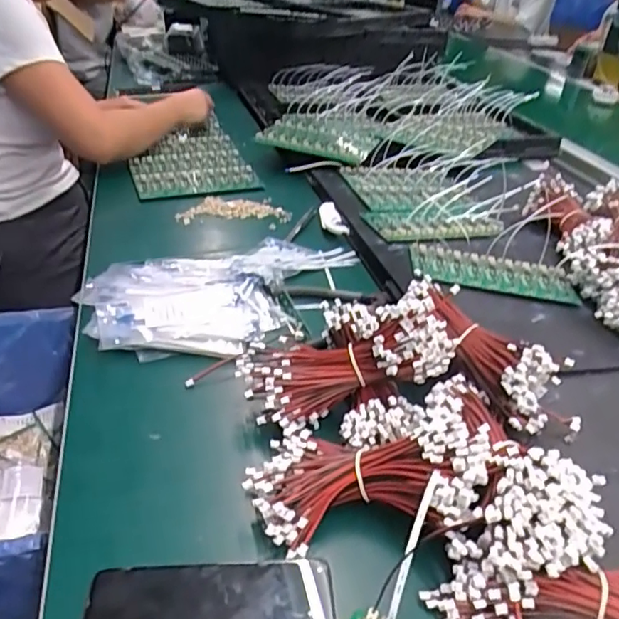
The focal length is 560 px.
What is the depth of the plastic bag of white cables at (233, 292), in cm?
65.5
